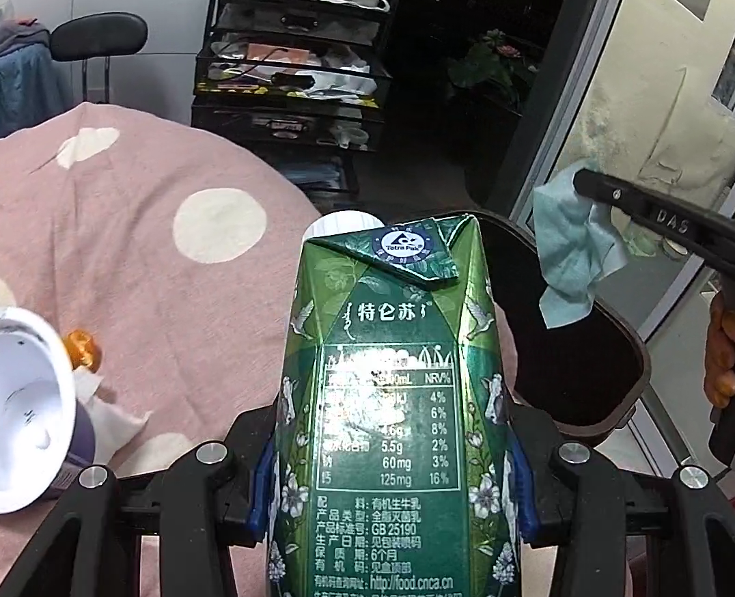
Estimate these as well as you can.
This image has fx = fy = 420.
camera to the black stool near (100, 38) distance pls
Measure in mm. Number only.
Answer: 810
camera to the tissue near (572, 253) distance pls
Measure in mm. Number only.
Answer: 258
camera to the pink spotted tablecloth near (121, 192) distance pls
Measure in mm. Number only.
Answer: 264
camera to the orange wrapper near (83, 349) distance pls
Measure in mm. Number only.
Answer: 213
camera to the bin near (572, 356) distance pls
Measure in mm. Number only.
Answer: 449
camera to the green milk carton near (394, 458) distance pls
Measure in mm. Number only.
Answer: 78
